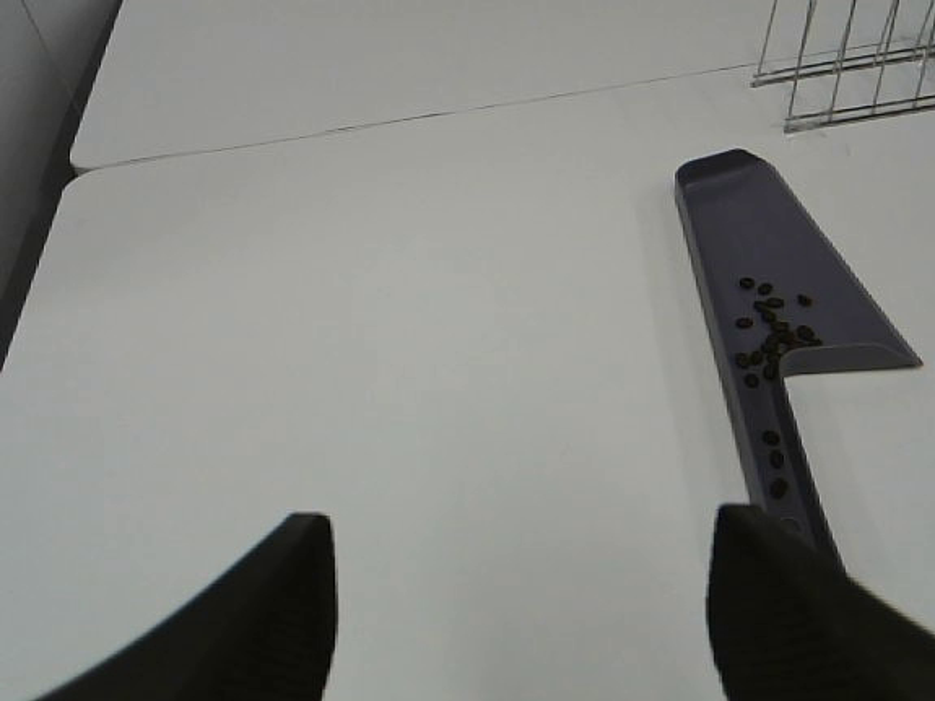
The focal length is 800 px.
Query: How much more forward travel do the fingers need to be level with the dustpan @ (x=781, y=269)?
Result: 406 millimetres
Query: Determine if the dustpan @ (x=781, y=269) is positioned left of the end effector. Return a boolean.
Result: false
